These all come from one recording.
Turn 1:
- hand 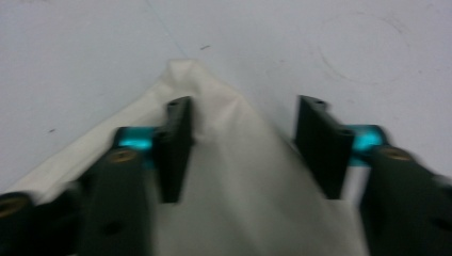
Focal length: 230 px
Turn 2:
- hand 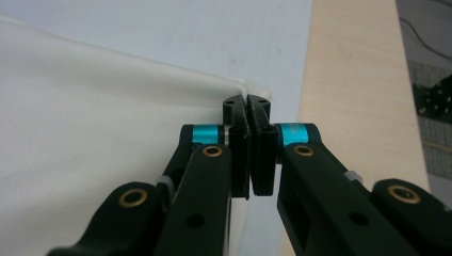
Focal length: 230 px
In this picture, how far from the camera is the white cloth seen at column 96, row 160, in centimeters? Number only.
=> 15.1
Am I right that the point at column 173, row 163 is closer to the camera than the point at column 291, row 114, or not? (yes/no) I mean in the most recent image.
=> Yes.
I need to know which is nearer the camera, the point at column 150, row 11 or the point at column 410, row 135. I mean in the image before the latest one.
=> point at column 410, row 135
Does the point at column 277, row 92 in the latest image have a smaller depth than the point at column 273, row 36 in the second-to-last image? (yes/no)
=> No.
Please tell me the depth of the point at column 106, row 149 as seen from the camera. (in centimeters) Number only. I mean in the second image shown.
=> 15.5
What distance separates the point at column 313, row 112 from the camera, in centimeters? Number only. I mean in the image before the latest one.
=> 8.4
